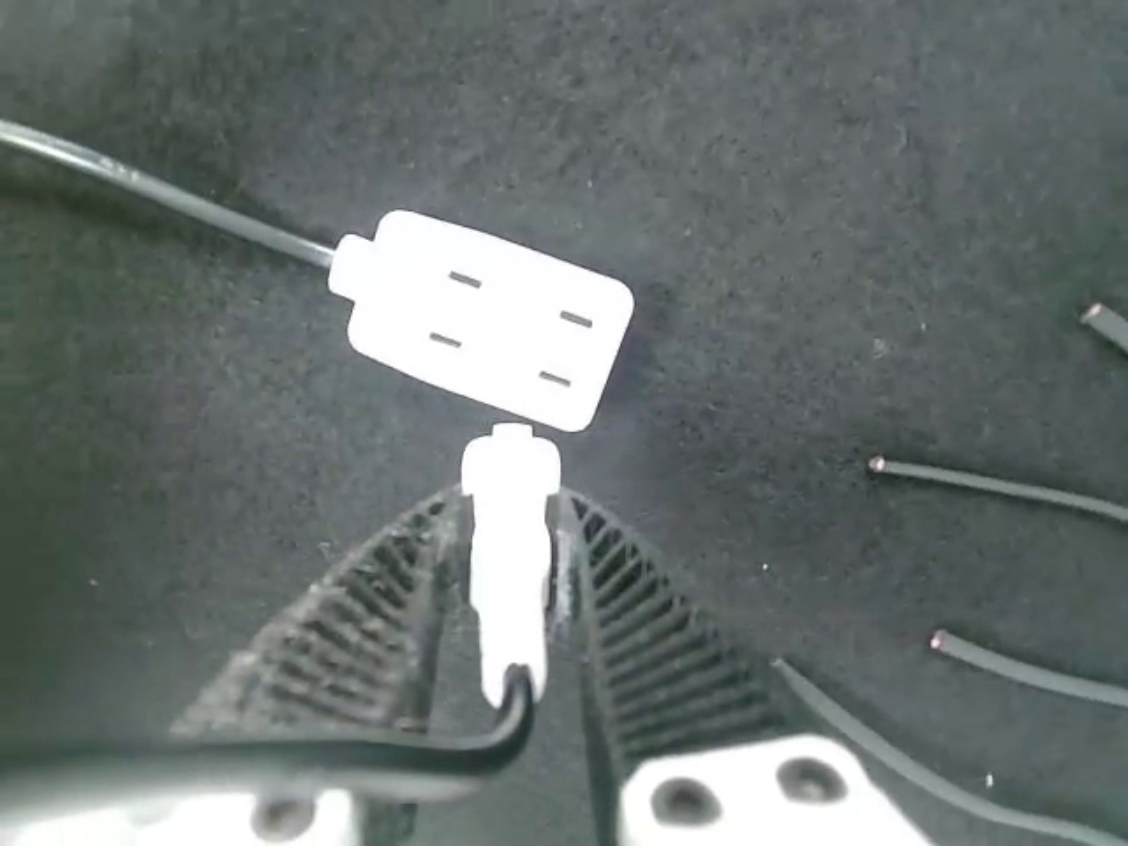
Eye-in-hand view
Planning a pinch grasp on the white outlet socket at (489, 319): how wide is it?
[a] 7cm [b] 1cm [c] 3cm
[c]
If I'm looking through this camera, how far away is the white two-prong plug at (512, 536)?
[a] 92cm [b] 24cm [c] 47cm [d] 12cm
[d]
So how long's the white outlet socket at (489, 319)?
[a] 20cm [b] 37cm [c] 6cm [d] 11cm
[c]
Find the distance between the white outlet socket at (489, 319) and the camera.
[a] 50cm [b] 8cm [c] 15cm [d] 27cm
[c]
